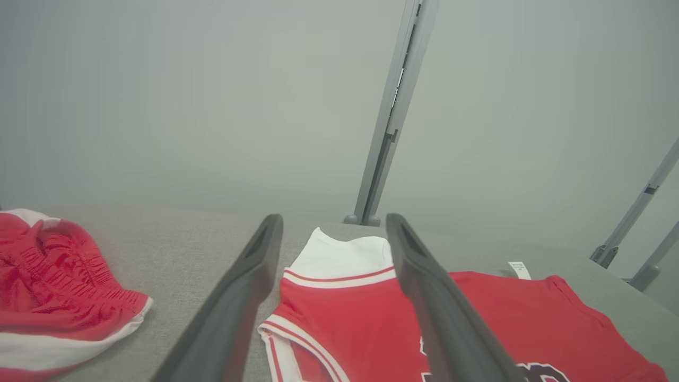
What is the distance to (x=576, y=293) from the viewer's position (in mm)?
396

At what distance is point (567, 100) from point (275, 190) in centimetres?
82.6

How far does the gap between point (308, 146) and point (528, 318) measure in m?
0.537

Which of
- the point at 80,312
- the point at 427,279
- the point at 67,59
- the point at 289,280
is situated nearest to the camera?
the point at 427,279

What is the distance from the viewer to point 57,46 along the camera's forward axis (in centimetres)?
48.1

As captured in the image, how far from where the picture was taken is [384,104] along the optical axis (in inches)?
24.89

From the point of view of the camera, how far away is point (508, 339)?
0.272 meters

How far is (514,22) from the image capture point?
1.922 ft

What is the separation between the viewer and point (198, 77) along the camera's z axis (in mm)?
548

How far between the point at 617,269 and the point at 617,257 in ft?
0.237

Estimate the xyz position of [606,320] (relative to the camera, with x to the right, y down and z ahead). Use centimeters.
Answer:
(34.0, 15.3, 31.4)

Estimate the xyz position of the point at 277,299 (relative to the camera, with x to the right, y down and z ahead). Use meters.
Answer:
(-0.064, 0.101, 0.269)

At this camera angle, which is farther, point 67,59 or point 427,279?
point 67,59

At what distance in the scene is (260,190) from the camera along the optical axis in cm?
68.1

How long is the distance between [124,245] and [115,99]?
1.414 ft

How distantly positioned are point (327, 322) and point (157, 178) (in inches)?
23.68

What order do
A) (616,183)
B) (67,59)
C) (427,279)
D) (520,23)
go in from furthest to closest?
(616,183) → (520,23) → (67,59) → (427,279)

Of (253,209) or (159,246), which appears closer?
(159,246)

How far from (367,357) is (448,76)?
640 millimetres

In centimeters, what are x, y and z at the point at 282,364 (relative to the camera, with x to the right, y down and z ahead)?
(-4.6, 13.1, 20.7)

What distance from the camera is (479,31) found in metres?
0.587

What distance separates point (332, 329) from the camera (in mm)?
246

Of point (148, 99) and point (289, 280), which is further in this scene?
point (148, 99)
